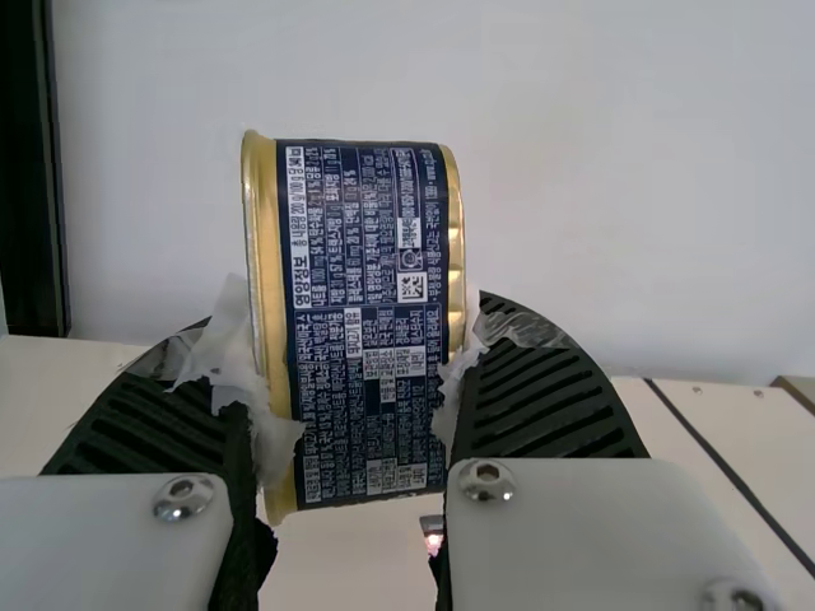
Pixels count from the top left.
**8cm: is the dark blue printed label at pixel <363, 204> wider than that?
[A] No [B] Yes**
A

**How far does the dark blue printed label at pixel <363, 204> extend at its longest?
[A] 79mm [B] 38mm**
A

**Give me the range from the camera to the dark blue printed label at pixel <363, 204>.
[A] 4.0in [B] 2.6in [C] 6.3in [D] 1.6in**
A

